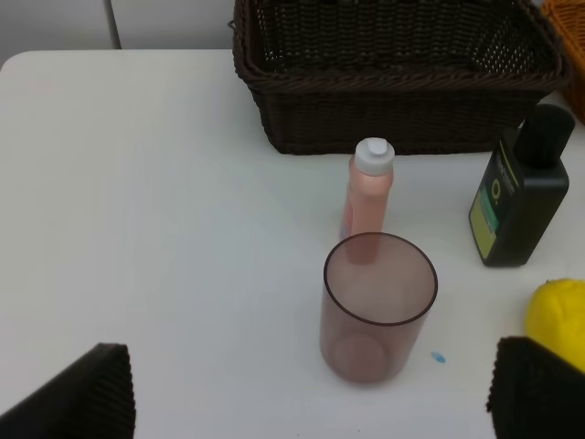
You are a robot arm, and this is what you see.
> How far apart are the jaw tips and the dark basket located at (431, 77)?
39.6 cm.
> my fingertips and the cup located at (378, 297): how far apart?
27.9 cm.
> On which side, left or right, of the fingers is the lemon located at (555, 315)?
Right.
> What is the lateral distance, with direction, from the gripper tips to the dark green bottle located at (525, 183)?
Right by 15.5 cm.
